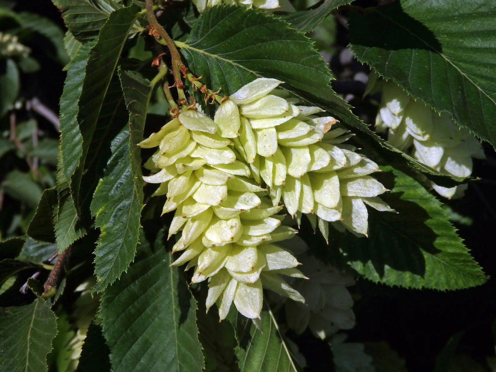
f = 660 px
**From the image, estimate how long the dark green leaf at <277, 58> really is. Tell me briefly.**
In real life, the dark green leaf at <277, 58> is about 7.5 cm long.

